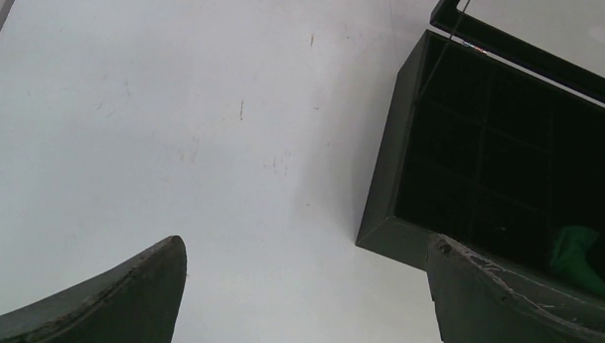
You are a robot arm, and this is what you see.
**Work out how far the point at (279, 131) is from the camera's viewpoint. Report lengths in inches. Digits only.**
18

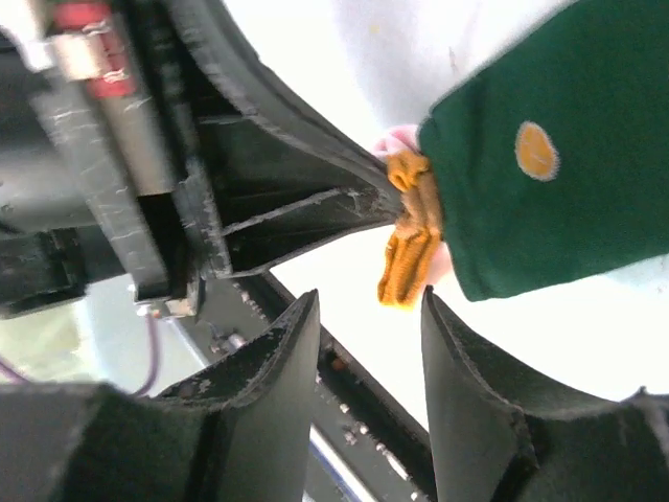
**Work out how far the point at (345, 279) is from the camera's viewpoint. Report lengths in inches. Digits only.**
10

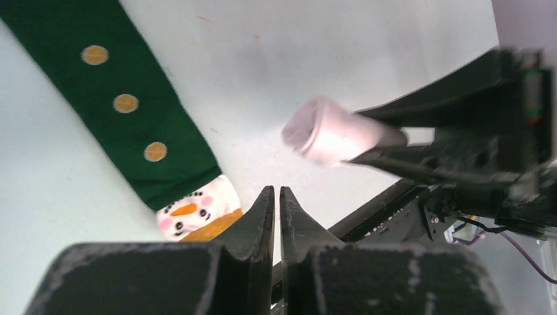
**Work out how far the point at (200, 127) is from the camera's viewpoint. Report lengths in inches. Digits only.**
11

